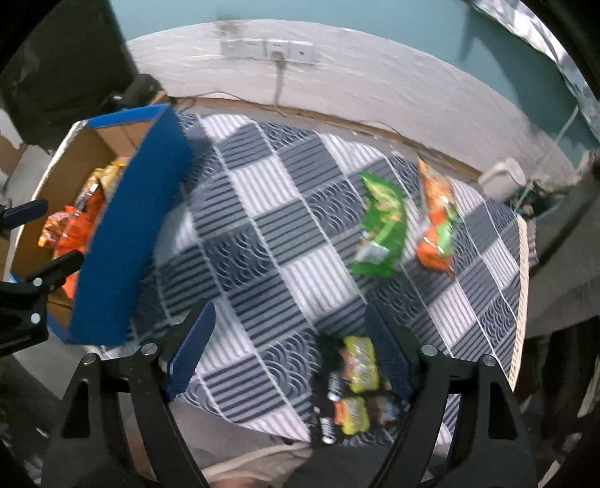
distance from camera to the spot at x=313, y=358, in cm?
Around 24.2 centimetres.

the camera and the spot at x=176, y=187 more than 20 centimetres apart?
Yes.

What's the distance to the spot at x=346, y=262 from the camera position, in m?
Around 0.286 metres.

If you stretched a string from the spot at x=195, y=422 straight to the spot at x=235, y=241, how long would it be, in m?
Around 0.251 metres.

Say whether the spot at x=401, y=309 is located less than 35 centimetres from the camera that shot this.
Yes.

